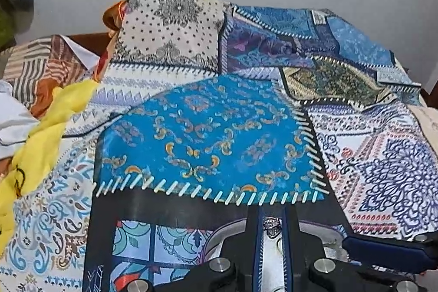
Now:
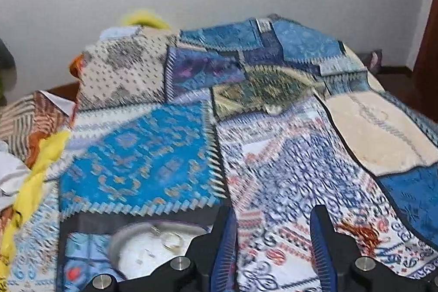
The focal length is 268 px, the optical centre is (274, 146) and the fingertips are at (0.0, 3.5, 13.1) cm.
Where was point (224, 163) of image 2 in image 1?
[322, 154]
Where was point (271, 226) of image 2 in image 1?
[409, 233]
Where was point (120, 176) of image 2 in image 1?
[194, 147]
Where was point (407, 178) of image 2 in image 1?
out of view
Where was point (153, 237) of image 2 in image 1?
[264, 237]
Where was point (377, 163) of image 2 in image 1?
out of view
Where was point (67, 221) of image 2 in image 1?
[108, 197]
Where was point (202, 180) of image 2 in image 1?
[301, 170]
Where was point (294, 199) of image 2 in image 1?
[421, 205]
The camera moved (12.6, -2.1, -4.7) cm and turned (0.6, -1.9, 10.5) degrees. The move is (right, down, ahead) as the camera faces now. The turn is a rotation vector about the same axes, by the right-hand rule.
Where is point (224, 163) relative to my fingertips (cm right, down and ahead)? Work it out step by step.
Same point in image 1: (322, 154)
Lens distortion: small
With the camera's turn undone = (322, 154) rotated by (-0.6, 1.9, -10.5) degrees = (332, 147)
Parallax in x = 332 - 224 = 108 px
Pixels from centre = 332 - 274 = 58 px
Depth = (focal length * move right - pixels from centre * move ahead) / parallax = (268 * 12.6 - 58 * (-4.7)) / 108 = (3376.8 - (-272.6)) / 108 = 3649.4 / 108 = 33.8 cm
Right of the camera = (x - centre x) * depth / focal length = (224 - 274) * 33.8 / 268 = -6.3 cm
Down from the camera = (y - centre y) * depth / focal length = (163 - 146) * 33.8 / 268 = 2.1 cm
From the fingertips = (right, down, depth) - fingertips = (-6.3, 2.1, 33.8) - (0.0, 3.5, 13.1) = (-6.3, -1.4, 20.7) cm
Is that point where the fingertips would close? no
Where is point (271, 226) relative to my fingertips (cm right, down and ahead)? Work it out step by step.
Same point in image 1: (409, 233)
Lens distortion: too large to triangulate
Estimated depth ≈ 22.7 cm
Right of the camera ≈ -0.3 cm
Down from the camera ≈ 7.0 cm
From the fingertips = (right, down, depth) - fingertips = (-0.3, 7.0, 22.7) - (0.0, 3.5, 13.1) = (-0.3, 3.5, 9.6) cm
Is that point where the fingertips would close? no
